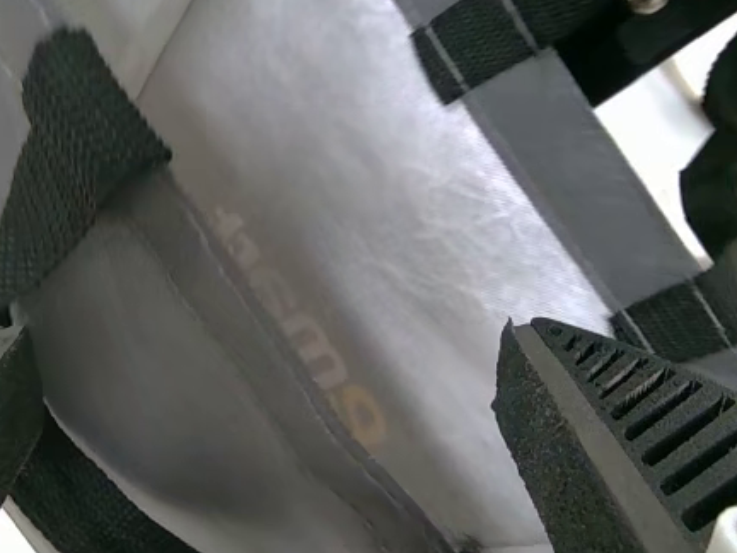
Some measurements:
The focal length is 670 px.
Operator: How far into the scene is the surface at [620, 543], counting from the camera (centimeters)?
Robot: Roughly 7.3 centimeters.
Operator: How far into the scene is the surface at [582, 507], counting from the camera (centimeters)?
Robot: Roughly 8.3 centimeters.
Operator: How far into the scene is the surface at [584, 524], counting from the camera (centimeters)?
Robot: Roughly 8.3 centimeters.
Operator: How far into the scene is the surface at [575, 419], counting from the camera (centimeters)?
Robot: Roughly 8.8 centimeters.
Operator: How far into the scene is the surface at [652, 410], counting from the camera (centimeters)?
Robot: Roughly 8.9 centimeters.
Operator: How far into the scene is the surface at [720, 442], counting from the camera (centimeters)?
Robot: Roughly 8.1 centimeters.
